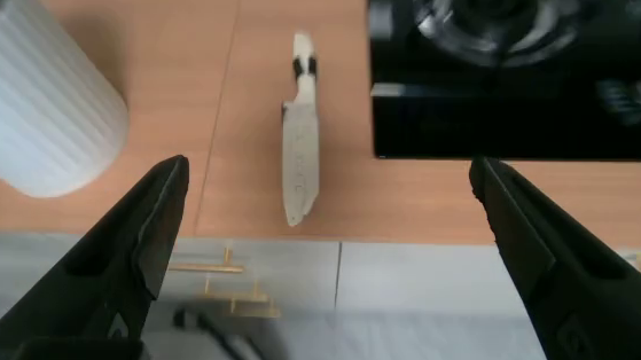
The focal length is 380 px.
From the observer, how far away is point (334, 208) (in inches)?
15.07

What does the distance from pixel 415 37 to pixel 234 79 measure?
0.232m

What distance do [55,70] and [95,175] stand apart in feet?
0.393

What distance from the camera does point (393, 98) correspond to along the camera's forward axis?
437 mm

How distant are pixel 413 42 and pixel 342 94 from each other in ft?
0.385

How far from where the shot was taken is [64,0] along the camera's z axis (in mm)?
536

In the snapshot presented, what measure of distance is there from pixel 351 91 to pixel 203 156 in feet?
0.613

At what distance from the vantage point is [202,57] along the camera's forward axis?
473 mm

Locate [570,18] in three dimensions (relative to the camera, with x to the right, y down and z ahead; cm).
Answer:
(31.2, -20.2, 47.4)

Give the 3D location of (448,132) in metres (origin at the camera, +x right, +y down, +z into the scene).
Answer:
(0.141, -0.053, 0.418)

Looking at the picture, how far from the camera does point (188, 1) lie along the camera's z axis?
0.521 metres

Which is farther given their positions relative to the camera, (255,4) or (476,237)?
(255,4)

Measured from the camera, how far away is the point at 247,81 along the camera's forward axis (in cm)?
45.3

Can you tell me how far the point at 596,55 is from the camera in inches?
17.83

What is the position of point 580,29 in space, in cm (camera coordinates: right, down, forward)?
(32.0, -18.6, 46.8)

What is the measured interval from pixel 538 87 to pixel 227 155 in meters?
0.363

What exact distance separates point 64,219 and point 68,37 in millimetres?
188

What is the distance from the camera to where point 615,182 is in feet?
1.293

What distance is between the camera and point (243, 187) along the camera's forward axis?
0.393 metres
